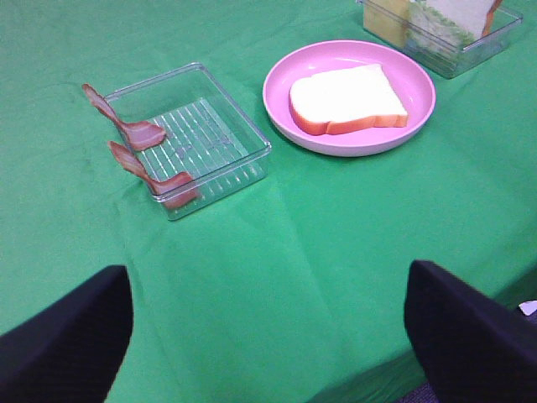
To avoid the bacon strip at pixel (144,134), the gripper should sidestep right.
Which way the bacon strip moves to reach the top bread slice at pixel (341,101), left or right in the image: right.
